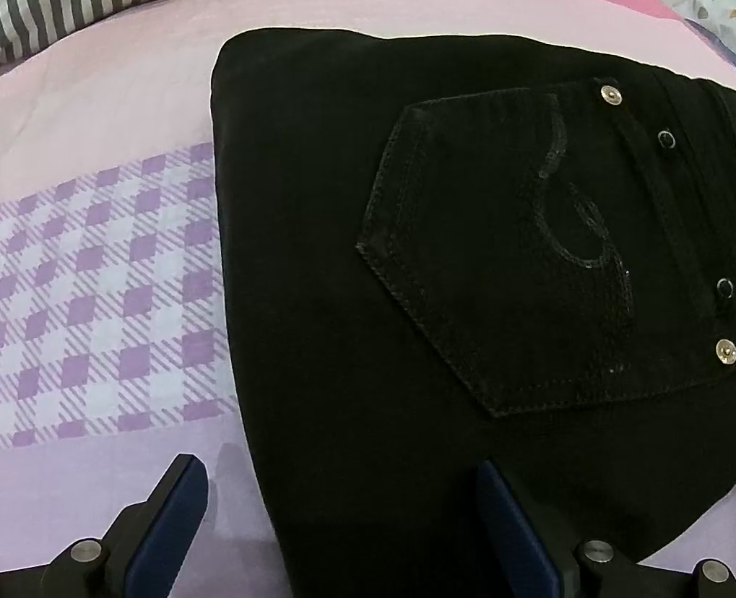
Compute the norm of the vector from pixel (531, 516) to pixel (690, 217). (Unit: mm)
Approximately 132 mm.
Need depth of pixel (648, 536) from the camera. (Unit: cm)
Somewhere near 10.0 cm.
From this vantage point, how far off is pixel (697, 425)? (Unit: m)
Maybe 0.112 m.
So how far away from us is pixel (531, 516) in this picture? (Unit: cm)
It's 7.8 cm away.
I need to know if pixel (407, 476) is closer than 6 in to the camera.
Yes.
